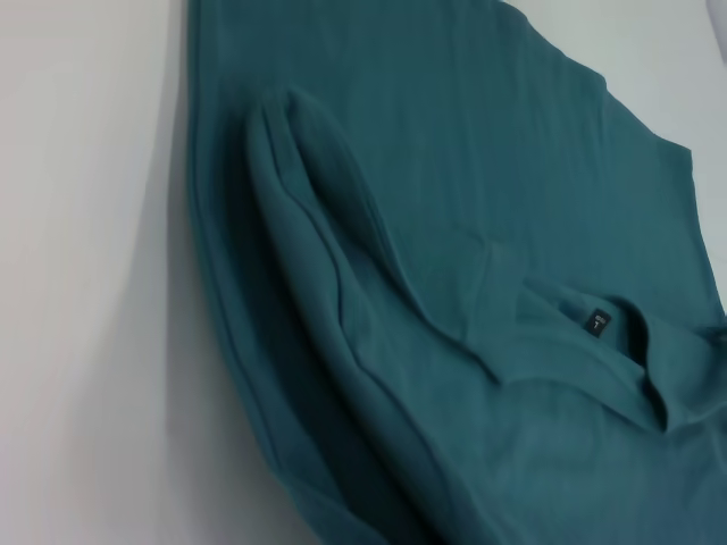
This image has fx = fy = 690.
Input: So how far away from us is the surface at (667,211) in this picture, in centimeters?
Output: 57.8 centimeters
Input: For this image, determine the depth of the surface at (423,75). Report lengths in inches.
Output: 14.9 inches
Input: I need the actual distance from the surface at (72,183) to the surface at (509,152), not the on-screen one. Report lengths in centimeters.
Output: 27.6 centimeters
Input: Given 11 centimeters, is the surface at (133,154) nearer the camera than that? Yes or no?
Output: no
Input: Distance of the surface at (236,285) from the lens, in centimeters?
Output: 23.5 centimeters
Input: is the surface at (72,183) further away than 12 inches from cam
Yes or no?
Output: no
